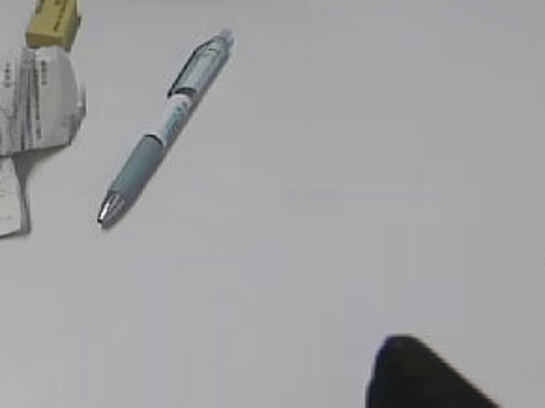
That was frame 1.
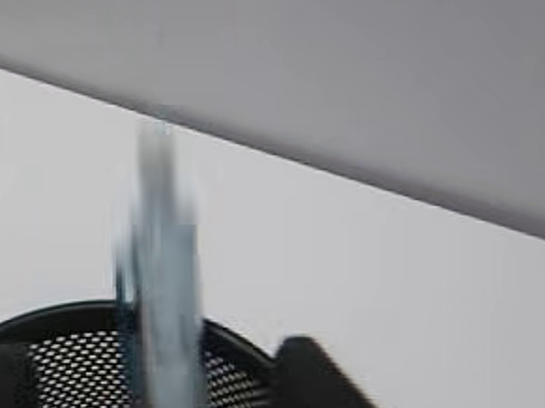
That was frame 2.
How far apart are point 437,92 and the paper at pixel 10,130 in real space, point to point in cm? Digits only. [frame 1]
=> 21.8
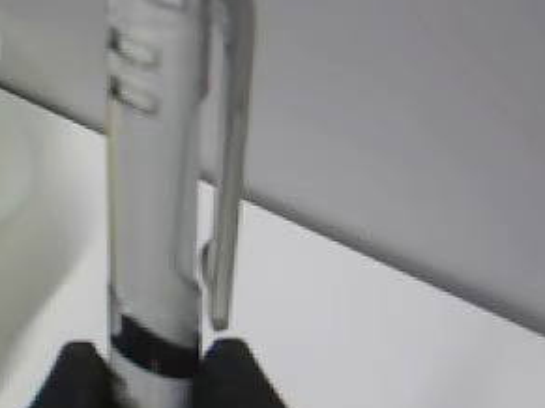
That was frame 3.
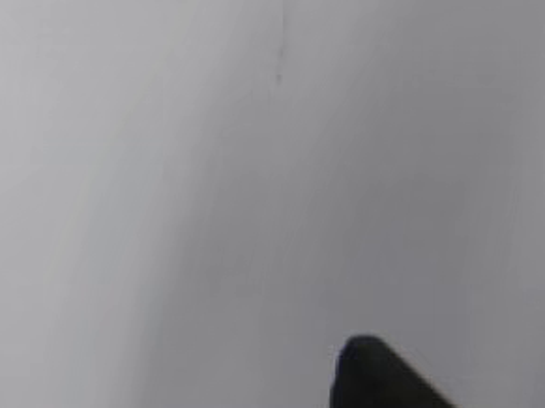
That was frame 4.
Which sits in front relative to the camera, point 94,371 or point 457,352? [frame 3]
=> point 94,371
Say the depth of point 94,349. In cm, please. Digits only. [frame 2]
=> 16.9
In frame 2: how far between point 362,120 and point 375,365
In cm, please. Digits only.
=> 8.3
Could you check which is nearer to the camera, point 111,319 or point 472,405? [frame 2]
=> point 111,319
